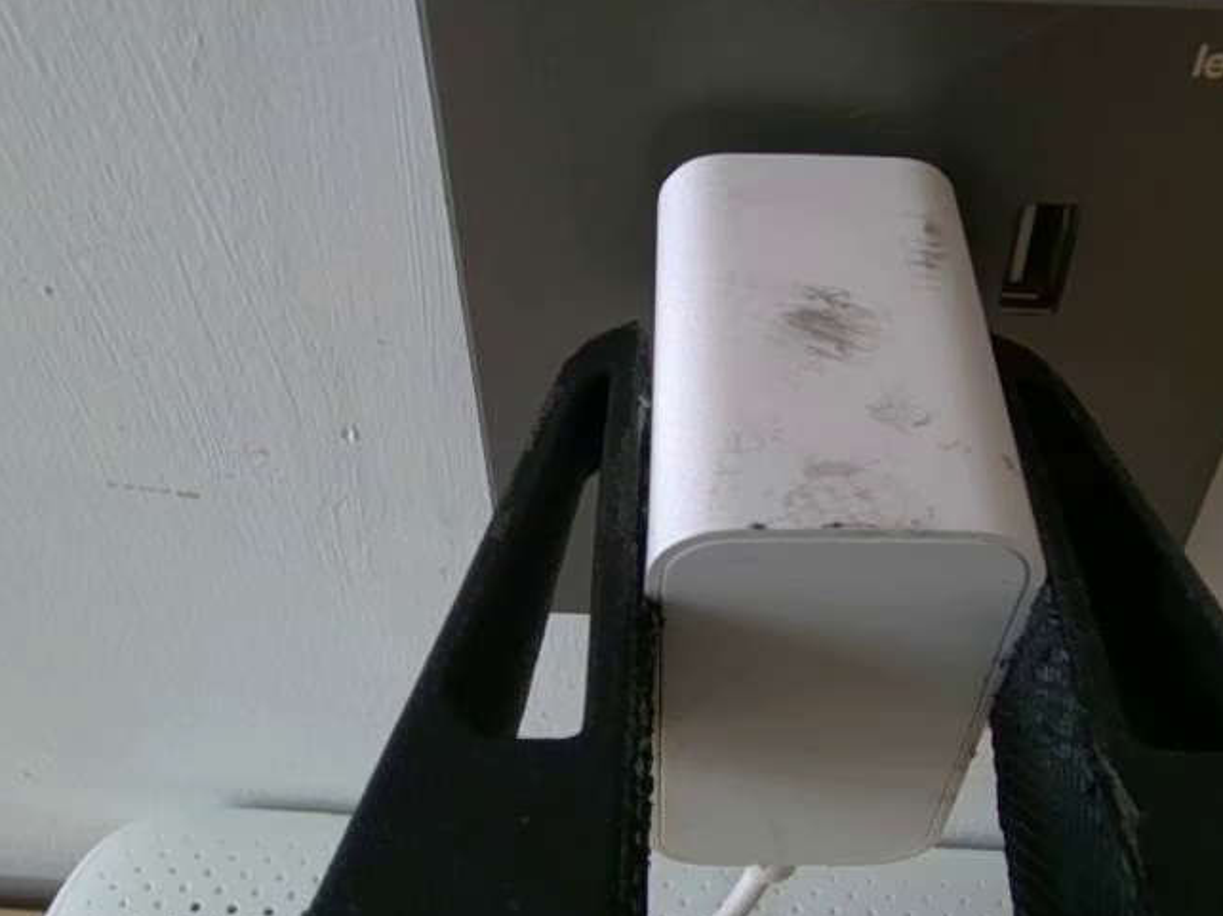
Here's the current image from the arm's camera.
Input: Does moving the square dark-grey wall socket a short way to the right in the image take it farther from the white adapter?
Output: yes
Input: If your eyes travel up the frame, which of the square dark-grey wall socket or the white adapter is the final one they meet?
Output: the square dark-grey wall socket
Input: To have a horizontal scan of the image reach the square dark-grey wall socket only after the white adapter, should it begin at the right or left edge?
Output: left
